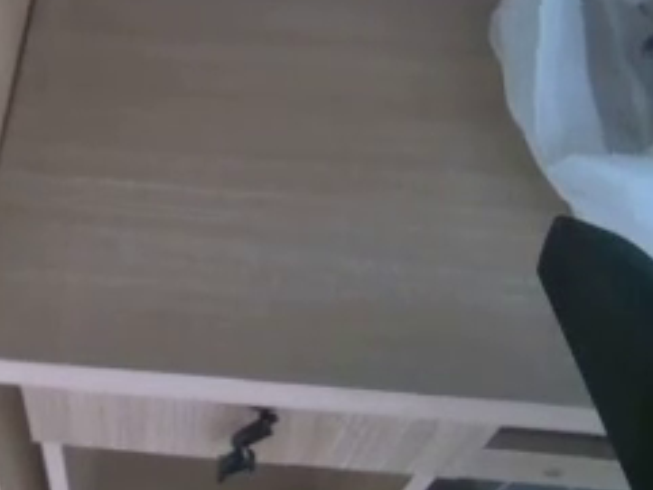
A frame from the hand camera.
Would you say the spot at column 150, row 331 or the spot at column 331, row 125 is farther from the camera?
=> spot at column 331, row 125
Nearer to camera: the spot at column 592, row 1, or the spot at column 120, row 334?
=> spot at column 120, row 334
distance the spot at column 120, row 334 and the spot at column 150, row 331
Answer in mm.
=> 17
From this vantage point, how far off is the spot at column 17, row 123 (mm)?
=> 566
